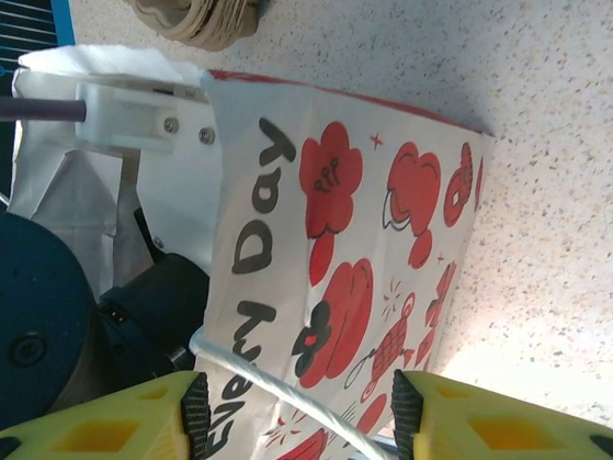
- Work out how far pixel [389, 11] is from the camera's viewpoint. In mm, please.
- about 337 millimeters
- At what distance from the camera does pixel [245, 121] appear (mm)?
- about 112 millimeters
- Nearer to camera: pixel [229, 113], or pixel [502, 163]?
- pixel [229, 113]
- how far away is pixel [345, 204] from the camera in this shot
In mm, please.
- about 158 millimeters
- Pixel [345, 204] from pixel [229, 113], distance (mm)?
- about 64 millimeters
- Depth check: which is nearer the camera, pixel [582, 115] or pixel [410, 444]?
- pixel [410, 444]
